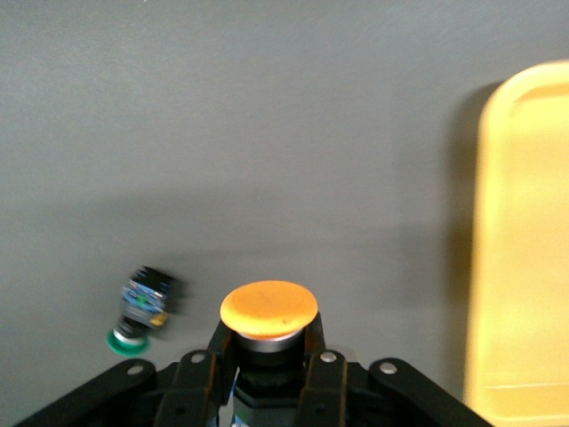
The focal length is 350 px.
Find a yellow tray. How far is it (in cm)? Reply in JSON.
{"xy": [516, 386], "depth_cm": 35.5}
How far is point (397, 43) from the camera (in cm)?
26.1
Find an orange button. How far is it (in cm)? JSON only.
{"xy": [269, 309], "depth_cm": 14.0}
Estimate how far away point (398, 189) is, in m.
0.297
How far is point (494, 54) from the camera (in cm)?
26.0
